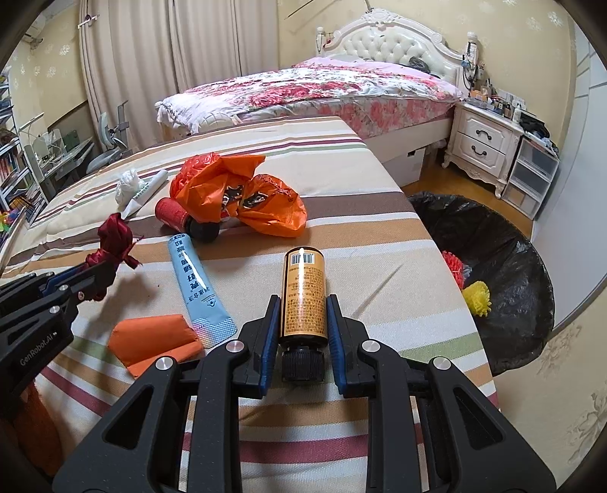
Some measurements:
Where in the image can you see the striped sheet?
(360, 235)
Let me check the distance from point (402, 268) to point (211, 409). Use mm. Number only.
133
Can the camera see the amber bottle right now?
yep
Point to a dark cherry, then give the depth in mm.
dark cherry not found
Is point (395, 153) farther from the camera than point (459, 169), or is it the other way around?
point (459, 169)
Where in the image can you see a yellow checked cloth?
no yellow checked cloth in this image
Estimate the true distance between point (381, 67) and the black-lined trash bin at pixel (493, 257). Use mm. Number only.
1830
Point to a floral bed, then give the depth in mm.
(322, 87), 699 millimetres
